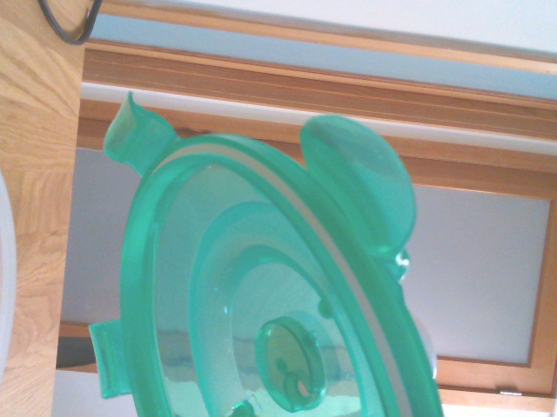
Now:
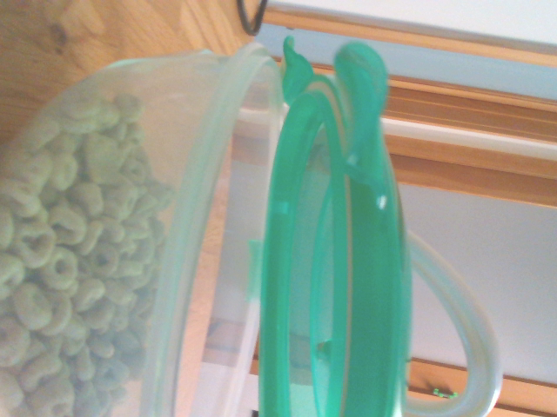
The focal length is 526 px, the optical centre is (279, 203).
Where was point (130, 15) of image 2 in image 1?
out of view
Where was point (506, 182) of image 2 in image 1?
[409, 167]
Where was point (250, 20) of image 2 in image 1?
[72, 27]
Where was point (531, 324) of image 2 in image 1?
[439, 301]
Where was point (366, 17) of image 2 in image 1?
[241, 12]
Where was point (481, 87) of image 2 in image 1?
[378, 75]
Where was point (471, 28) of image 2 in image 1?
[347, 22]
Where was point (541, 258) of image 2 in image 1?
[445, 237]
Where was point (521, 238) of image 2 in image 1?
[425, 219]
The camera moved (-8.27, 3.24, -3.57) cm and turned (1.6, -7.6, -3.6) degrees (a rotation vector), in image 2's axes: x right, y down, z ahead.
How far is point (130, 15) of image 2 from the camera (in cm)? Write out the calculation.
Same point in image 1: out of view, so can't triangulate
Depth by eye ≈ 27.4 cm
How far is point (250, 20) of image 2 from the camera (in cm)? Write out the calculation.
Same point in image 1: (72, 27)
Lens distortion: small
With the camera's turn undone = (72, 27) rotated by (-1.6, 7.6, 3.6) degrees = (161, 40)
Shift in x = 161 - 250 = -89 px
Pixels from centre = 161 - 279 = -118 px
Depth = (focal length * move right - pixels from centre * move ahead) / shift = (526 * (-8.27) - (-118) * (-3.57)) / (-89) = (-4350.02 - 421.26) / (-89) = -4771.28 / (-89) = 53.6 cm
